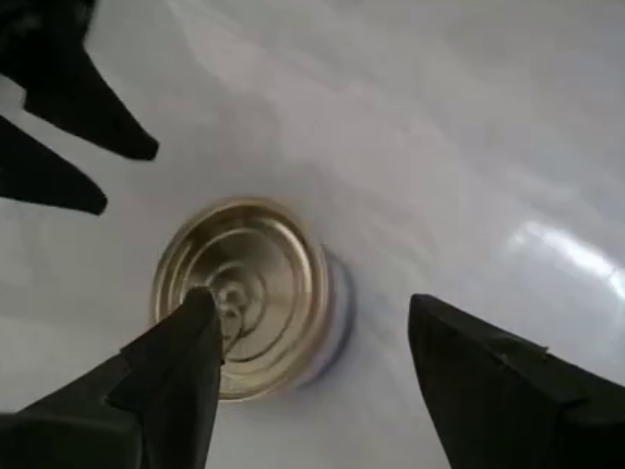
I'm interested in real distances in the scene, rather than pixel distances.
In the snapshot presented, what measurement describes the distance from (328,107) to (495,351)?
0.204m

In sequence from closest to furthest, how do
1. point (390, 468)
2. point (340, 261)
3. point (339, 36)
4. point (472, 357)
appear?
point (472, 357)
point (390, 468)
point (340, 261)
point (339, 36)

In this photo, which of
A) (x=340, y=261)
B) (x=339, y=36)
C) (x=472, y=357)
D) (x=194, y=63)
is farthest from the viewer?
(x=194, y=63)

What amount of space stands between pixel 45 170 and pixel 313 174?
5.02 inches

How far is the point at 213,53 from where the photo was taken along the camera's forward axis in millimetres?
309

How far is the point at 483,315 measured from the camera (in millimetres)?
203

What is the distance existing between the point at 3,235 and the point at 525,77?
35.7cm

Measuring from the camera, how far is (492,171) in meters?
0.218

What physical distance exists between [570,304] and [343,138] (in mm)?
127

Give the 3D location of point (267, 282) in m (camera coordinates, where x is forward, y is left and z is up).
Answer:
(0.201, 0.019, -0.020)

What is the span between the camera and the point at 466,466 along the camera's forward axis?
0.085 metres

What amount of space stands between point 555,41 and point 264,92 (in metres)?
0.149

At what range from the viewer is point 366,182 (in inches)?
9.46

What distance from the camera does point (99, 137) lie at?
224mm

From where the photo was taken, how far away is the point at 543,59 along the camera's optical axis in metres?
0.223

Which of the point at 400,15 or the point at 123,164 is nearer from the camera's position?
the point at 400,15

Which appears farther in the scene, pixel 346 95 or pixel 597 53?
pixel 346 95

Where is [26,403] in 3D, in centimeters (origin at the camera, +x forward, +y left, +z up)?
(28.7, 17.9, -10.6)

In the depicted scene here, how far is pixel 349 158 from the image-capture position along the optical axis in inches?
9.75

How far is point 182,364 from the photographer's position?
72 millimetres

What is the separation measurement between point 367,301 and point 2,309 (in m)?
0.263

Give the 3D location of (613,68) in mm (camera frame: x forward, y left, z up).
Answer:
(211, -126, 70)

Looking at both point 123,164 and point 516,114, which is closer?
point 516,114
